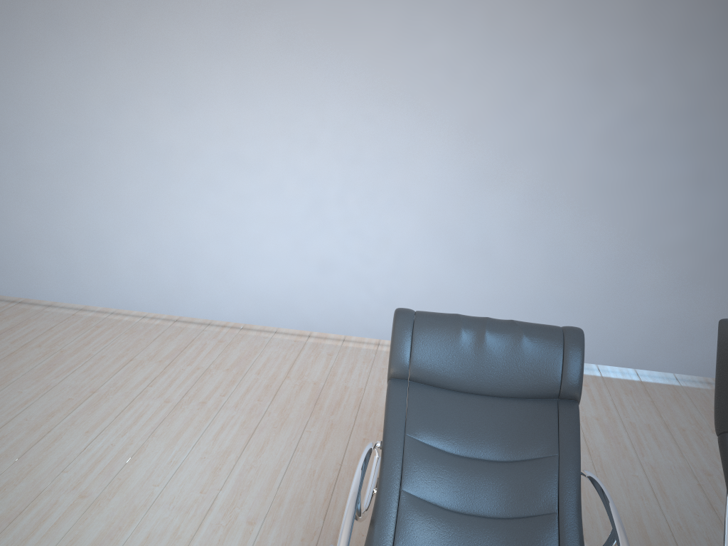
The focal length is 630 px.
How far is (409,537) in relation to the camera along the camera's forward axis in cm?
203

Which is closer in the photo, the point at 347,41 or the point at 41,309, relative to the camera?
the point at 347,41

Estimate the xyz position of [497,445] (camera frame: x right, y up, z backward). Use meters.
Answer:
(0.47, -0.61, -2.24)

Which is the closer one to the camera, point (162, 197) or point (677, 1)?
point (677, 1)

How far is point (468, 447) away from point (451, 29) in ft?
8.37

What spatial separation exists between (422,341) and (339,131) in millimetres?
2019

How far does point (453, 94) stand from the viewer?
12.6 feet

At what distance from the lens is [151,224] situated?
4415 millimetres

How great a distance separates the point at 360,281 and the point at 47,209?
90.3 inches

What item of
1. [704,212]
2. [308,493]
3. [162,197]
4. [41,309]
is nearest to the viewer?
[308,493]

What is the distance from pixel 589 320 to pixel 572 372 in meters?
1.97

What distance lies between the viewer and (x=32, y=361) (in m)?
3.90

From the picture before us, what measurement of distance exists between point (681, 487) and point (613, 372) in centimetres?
123

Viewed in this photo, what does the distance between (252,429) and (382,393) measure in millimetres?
835

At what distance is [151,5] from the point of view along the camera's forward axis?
395cm

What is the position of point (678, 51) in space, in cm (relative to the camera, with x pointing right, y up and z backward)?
(179, 126, -359)

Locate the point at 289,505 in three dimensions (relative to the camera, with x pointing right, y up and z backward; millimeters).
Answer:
(-328, -1027, -2782)

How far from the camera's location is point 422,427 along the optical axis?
2269 millimetres

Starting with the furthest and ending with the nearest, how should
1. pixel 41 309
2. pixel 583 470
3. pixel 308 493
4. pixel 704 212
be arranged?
pixel 41 309 → pixel 704 212 → pixel 308 493 → pixel 583 470

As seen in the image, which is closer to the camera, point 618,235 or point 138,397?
point 138,397

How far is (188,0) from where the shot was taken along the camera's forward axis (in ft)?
12.8

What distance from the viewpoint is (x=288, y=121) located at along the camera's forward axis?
405cm

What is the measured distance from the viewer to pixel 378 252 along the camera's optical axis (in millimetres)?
4227
